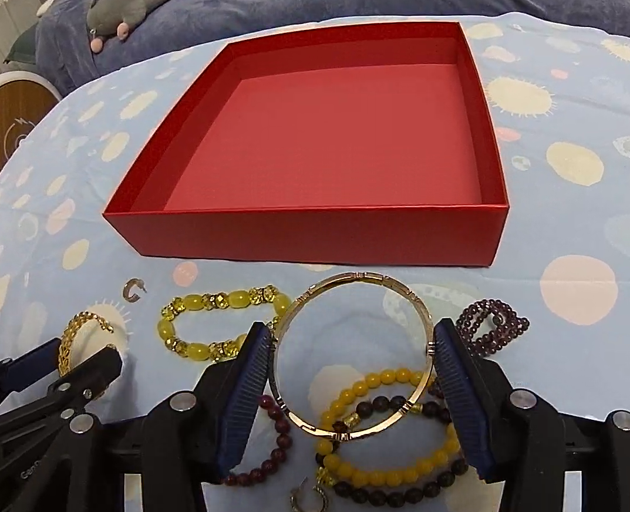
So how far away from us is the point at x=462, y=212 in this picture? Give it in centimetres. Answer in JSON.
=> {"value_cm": 15.0}
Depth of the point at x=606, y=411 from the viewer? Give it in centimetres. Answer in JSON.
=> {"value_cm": 12.3}
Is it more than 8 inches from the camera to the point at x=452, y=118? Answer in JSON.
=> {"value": true}
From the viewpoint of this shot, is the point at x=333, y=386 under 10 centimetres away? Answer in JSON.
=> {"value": false}
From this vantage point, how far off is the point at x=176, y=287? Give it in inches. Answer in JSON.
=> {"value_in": 9.0}
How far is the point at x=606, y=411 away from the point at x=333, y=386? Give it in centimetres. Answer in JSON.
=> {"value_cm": 14.0}
